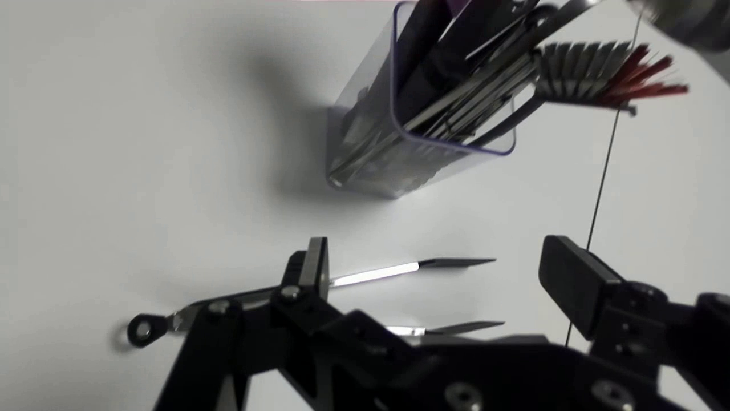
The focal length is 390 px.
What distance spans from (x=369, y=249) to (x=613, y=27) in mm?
609

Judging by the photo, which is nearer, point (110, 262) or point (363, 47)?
point (110, 262)

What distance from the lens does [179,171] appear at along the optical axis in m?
0.350

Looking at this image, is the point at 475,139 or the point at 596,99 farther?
the point at 475,139

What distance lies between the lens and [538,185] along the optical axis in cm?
52.2

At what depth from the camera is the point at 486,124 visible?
1.057ft

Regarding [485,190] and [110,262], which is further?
[485,190]

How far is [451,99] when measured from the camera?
12.20 inches

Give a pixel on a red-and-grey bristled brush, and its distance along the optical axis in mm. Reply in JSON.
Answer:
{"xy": [593, 77], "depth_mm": 239}

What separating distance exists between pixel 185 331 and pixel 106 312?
0.197 feet

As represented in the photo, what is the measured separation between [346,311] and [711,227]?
676mm

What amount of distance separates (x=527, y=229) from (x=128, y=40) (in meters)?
0.483

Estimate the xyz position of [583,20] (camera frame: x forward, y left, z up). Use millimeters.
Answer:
(636, -365, 300)

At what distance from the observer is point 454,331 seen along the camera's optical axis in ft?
1.379

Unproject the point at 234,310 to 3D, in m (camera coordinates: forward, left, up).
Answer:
(0.106, 0.034, -0.028)

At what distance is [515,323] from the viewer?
459mm

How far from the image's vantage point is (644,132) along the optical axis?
643mm

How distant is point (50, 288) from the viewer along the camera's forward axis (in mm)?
296
